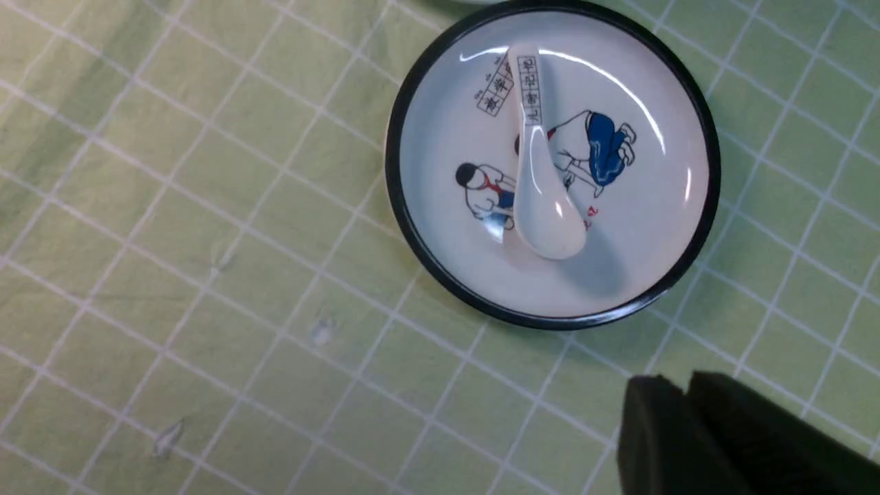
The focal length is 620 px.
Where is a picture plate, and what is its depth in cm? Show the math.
Position in the image: (700, 227)
Opposite edges: (383, 165), (720, 165)
Size in pixels = 720 - 383 = 337 px
Actual size ~ 19.1 cm
Distance from the camera = focal length * actual size / size in pixels = 620 * 19.1 / 337 = 35.1 cm
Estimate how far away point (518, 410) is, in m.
0.35
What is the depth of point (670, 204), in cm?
36.3
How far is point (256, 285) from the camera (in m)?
0.34
